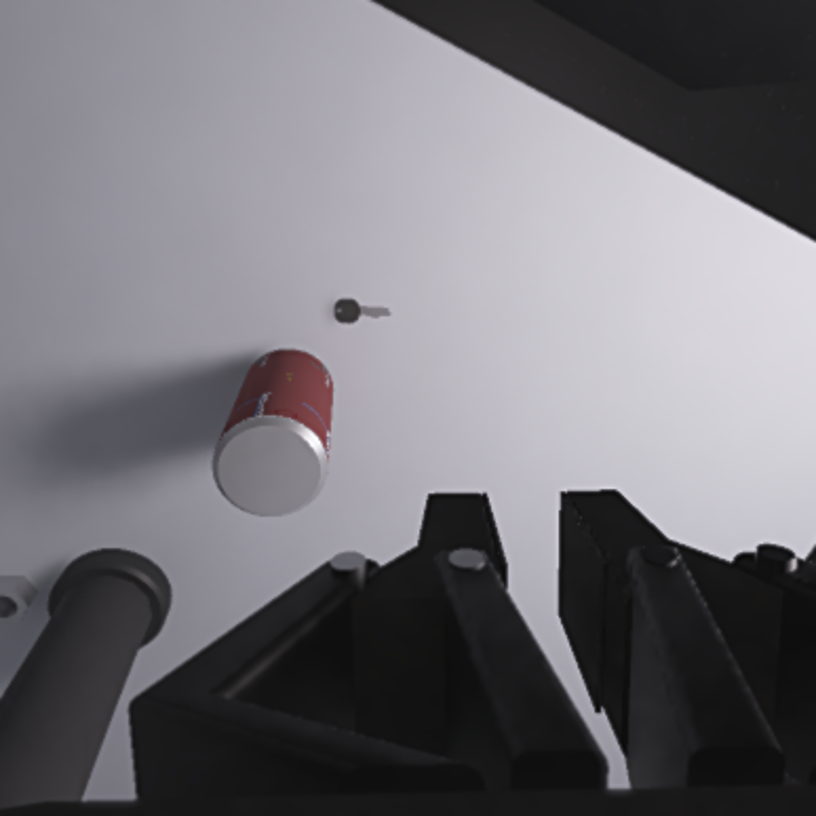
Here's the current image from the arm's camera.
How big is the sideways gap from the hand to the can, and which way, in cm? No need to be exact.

left: 10

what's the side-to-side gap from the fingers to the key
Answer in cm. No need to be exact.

left: 6

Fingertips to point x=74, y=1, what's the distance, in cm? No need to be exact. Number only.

44

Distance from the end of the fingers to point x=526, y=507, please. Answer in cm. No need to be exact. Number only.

44

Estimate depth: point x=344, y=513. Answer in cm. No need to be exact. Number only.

52

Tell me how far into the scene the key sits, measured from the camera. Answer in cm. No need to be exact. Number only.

47

